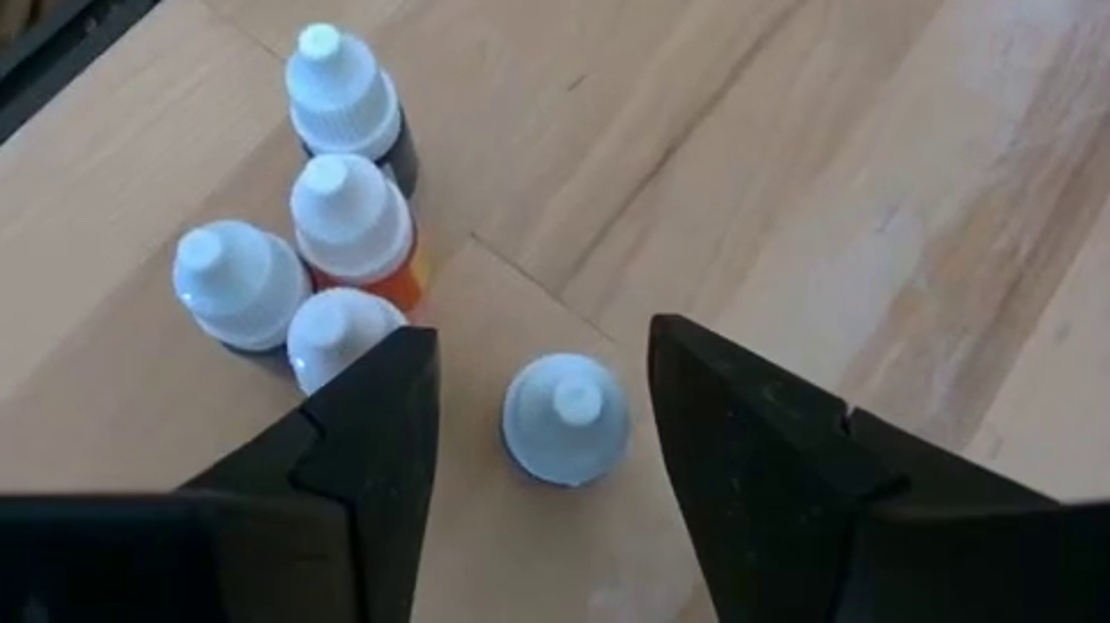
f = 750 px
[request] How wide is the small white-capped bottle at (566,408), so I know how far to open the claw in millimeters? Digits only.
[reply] 16
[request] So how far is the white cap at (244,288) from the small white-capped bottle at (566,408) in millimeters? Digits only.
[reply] 46
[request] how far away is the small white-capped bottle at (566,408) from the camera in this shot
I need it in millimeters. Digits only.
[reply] 91
